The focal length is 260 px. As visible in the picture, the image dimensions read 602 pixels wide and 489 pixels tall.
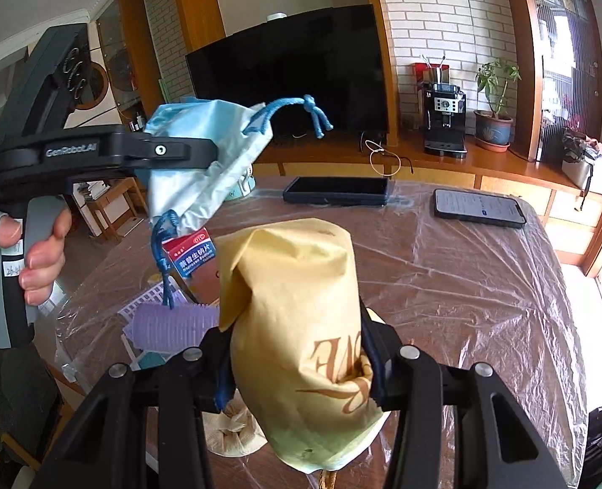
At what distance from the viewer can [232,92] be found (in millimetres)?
1419

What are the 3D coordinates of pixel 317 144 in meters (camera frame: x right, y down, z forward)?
(0.094, -0.582, 1.431)

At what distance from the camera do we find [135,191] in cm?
227.0

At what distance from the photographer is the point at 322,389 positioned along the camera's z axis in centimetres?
7.0

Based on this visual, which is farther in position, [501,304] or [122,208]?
[122,208]

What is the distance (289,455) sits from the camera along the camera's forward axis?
82 mm

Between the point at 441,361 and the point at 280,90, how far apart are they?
152.5 cm

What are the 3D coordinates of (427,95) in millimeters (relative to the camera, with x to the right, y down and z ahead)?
(598, -704, 978)

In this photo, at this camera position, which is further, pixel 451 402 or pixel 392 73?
pixel 392 73

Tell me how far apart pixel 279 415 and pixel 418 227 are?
0.939ft

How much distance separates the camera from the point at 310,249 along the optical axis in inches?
3.32

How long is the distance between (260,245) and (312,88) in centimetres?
144.2

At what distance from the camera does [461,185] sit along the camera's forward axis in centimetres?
105.0

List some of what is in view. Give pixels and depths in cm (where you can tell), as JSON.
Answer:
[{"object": "yellow cloth bag", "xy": [296, 338], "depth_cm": 7.2}, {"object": "phone", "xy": [480, 208], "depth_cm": 29.9}, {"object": "table", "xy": [461, 296], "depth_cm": 21.5}, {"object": "dark case", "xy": [336, 191], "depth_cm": 37.4}, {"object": "purple hair roller", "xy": [174, 322]}]

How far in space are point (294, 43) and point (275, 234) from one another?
4.797ft

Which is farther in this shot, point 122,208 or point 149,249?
point 122,208

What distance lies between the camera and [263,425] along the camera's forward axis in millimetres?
81

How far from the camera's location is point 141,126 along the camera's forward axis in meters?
2.174
